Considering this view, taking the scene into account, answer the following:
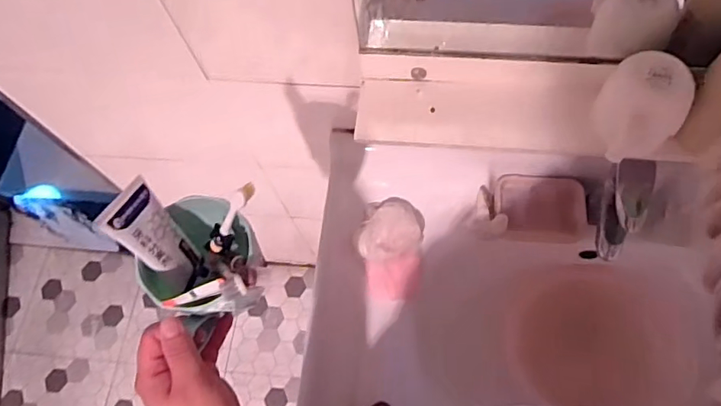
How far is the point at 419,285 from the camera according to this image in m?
0.765

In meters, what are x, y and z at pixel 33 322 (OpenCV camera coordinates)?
(-0.925, 0.339, 1.567)

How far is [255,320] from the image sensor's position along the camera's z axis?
59.01 inches

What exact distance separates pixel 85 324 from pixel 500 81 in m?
1.437

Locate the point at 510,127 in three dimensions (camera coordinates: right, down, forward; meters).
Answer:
(0.178, -0.089, 0.595)

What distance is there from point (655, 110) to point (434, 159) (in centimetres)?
35.0

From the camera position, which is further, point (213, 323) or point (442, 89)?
point (442, 89)

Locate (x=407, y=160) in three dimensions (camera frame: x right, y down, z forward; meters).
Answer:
(0.074, -0.066, 0.802)

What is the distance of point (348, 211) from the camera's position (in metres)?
0.775

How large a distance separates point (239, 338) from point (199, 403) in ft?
3.717

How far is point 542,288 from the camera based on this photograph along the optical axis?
78.7 cm

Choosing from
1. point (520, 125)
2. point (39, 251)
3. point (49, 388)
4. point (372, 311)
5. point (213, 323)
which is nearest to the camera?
point (213, 323)

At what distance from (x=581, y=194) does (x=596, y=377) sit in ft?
0.925

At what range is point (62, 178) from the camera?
212.9 cm

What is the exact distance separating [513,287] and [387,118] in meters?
0.349

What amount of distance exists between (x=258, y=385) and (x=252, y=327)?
0.158m

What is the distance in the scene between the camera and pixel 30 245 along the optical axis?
1.689 metres

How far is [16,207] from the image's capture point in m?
1.659

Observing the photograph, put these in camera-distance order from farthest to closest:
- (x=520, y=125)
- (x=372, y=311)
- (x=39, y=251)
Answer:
(x=39, y=251)
(x=372, y=311)
(x=520, y=125)

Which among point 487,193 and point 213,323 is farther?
point 487,193

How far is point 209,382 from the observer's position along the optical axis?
407 mm

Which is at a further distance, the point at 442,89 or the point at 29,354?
the point at 29,354

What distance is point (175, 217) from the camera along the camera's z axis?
453 millimetres
